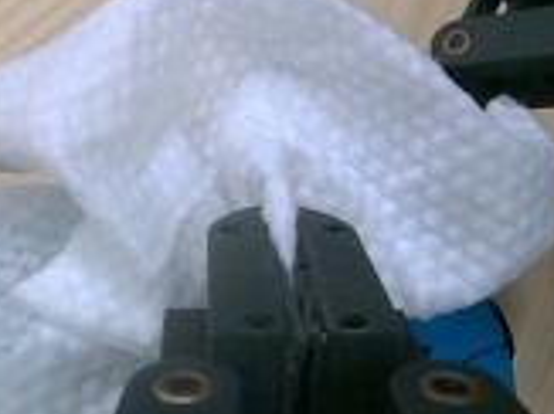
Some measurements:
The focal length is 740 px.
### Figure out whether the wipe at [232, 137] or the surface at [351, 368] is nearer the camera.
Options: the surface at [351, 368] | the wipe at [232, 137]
the surface at [351, 368]

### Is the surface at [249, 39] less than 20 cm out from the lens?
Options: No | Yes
Yes

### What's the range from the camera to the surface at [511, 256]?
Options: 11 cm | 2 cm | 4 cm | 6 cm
11 cm

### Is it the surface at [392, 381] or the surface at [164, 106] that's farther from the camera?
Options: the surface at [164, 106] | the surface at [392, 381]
the surface at [164, 106]

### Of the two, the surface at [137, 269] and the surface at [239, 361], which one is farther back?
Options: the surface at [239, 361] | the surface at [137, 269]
the surface at [137, 269]

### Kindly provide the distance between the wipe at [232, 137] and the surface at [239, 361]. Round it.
4 cm

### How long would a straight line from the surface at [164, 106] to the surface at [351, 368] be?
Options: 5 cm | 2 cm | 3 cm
5 cm

